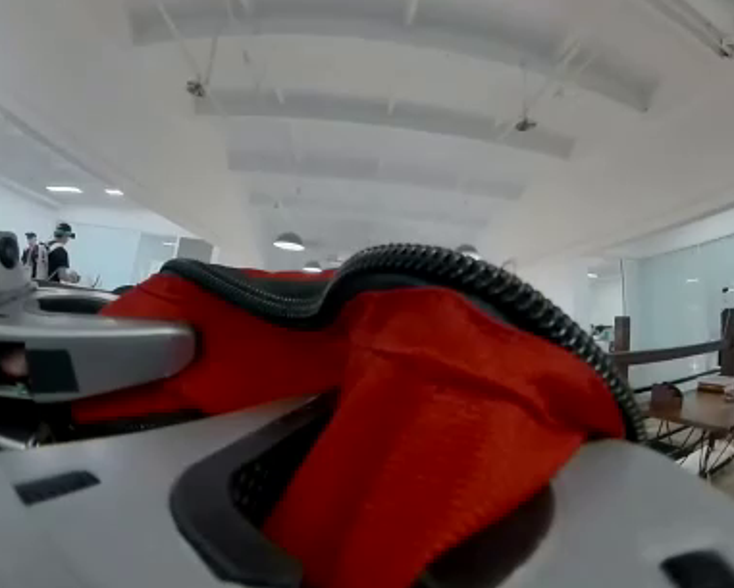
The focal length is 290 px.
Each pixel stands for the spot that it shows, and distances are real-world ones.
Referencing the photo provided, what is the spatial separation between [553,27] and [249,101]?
3647mm

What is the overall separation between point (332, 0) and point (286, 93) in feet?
5.06

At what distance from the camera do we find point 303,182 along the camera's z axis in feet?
17.15

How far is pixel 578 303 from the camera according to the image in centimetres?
423.4

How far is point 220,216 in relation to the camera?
5.27 meters

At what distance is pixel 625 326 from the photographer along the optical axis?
290.8 cm

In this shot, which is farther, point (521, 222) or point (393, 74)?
point (521, 222)

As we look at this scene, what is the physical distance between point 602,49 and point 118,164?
538.9 cm

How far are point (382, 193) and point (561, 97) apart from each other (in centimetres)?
352.2

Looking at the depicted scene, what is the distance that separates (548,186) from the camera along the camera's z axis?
4.17 metres

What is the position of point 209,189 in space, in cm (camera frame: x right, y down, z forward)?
(-285.6, -179.2, 462.2)

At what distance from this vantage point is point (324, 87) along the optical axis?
2970 mm

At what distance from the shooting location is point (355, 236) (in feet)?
23.97

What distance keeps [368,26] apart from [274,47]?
1.09 metres

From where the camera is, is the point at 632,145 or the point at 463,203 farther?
the point at 463,203

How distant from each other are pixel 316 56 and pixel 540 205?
4.19 meters

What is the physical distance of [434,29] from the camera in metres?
1.95

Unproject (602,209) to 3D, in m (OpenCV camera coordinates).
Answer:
(3.134, -1.016, 3.136)

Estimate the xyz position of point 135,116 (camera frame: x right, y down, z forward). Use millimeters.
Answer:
(-2789, -1995, 2514)

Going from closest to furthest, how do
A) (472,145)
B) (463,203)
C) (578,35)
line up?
(578,35) → (472,145) → (463,203)

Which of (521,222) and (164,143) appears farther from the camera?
(521,222)

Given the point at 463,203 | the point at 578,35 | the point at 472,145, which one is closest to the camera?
the point at 578,35

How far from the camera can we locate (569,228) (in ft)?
12.46
